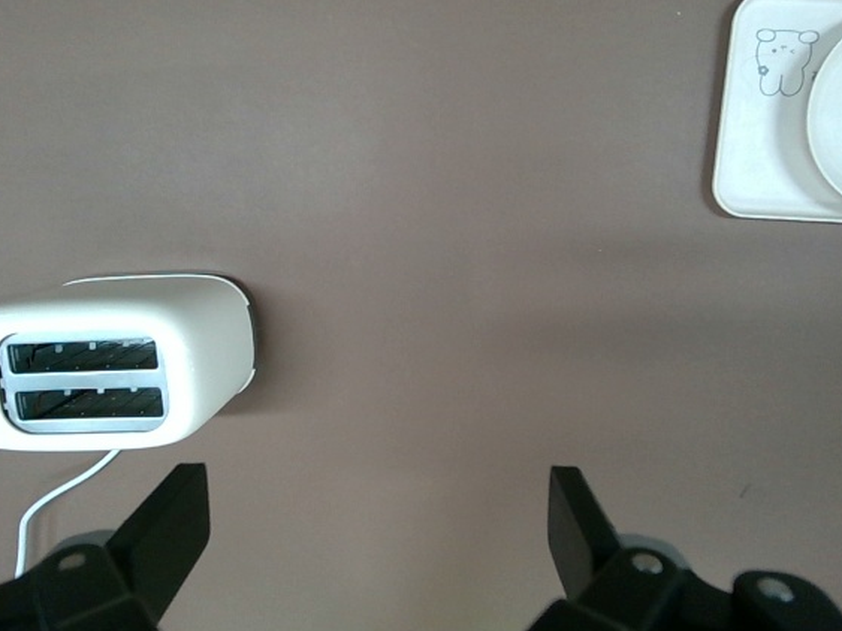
Euclidean distance to the white two-slot toaster at (103, 367) from fingertips ... 42.9 cm.
